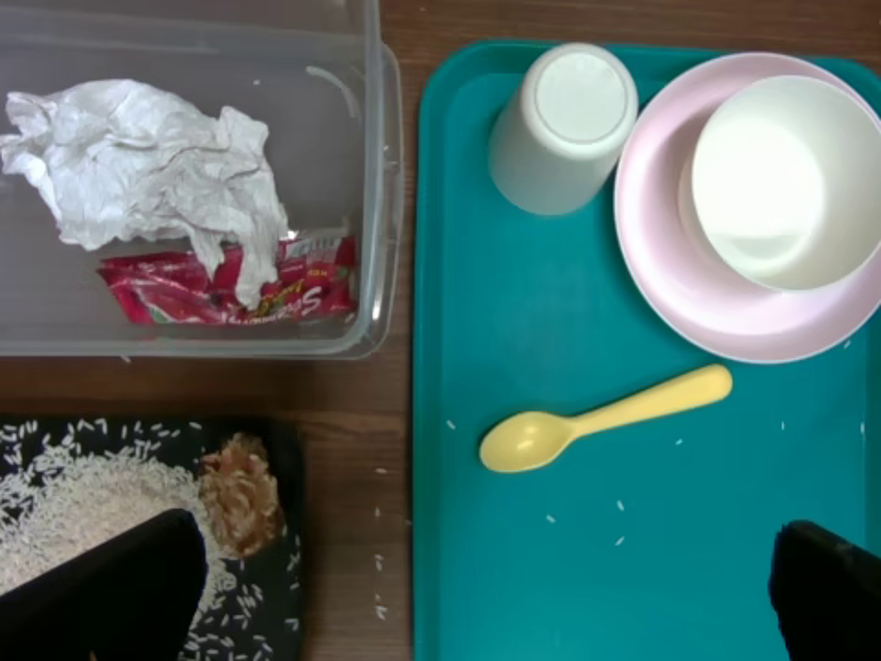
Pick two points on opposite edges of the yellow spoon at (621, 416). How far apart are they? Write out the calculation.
Physical size ~ 15.6 cm
Edges: (481, 452), (729, 390)
Size in the image = sqrt((729 - 481)**2 + (452 - 390)**2) = 256 px
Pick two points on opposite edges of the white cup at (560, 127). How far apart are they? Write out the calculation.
Physical size ~ 5.8 cm
Edges: (511, 99), (616, 159)
Size in the image = sqrt((616 - 511)**2 + (159 - 99)**2) = 121 px
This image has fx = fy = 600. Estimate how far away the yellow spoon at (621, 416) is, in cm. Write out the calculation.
Distance from the camera = focal length * physical size / size in the image = 600 * 15.6 / 256 = 36.6 cm
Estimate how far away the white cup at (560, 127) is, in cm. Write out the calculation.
Distance from the camera = focal length * physical size / size in the image = 600 * 5.8 / 121 = 28.8 cm
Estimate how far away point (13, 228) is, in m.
0.334
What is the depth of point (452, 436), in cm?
35.8
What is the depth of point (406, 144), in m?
0.356
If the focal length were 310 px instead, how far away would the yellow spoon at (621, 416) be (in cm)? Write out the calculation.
Distance from the camera = focal length * physical size / size in the image = 310 * 15.6 / 256 = 18.9 cm
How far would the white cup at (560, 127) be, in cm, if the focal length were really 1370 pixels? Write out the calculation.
Distance from the camera = focal length * physical size / size in the image = 1370 * 5.8 / 121 = 65.7 cm
